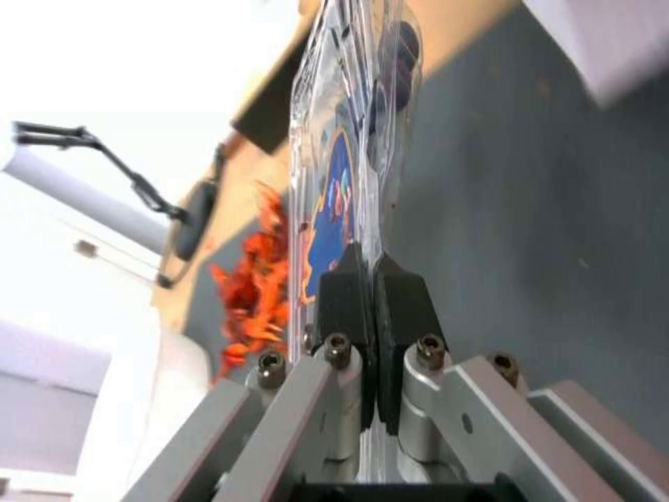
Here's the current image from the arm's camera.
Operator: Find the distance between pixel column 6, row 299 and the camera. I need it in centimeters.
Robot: 78.8 cm or so.
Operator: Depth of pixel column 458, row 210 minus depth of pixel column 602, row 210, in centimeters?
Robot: Pixel column 458, row 210 is farther by 7.2 cm.
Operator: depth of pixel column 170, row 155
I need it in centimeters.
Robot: Maybe 86.1 cm.
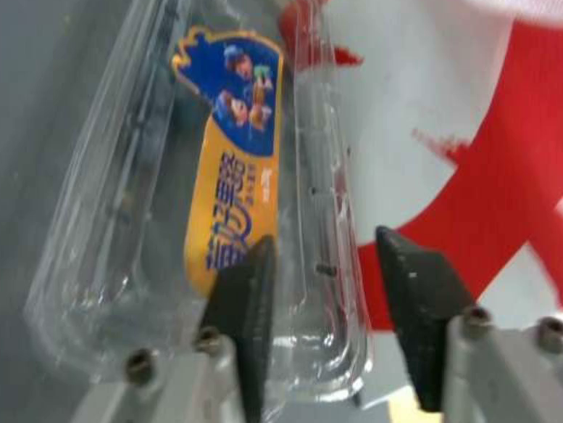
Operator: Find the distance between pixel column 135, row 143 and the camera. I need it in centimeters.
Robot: 16.3 cm or so.
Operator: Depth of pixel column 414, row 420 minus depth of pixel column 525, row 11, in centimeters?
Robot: Pixel column 414, row 420 is farther by 8.8 cm.
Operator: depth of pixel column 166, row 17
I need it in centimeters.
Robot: Maybe 20.3 cm.
